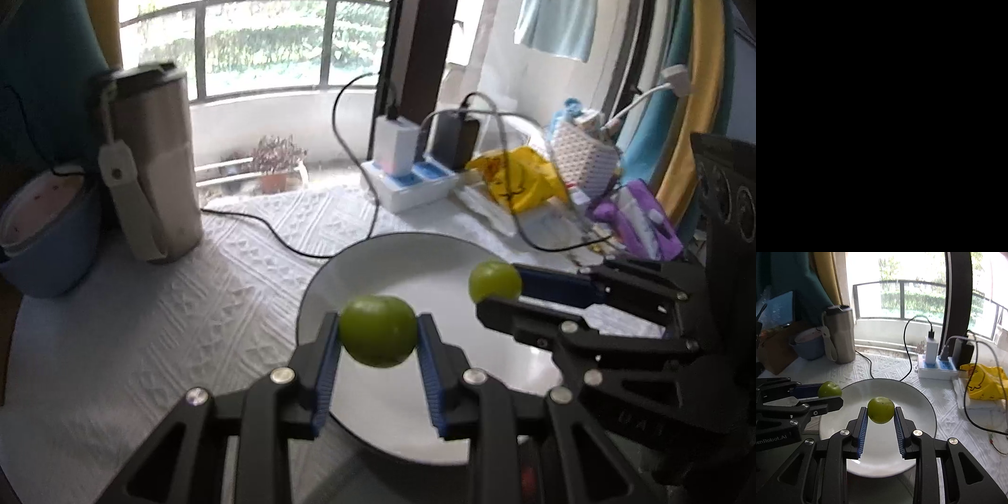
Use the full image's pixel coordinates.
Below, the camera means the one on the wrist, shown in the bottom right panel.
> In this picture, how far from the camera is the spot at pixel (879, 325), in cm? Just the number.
170.7
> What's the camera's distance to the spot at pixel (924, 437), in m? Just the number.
0.072
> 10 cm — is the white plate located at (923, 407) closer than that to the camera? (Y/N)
N
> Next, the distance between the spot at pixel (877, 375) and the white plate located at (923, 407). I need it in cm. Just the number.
14.2
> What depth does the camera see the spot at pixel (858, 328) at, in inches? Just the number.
73.2
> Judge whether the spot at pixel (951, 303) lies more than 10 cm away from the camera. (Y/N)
Y
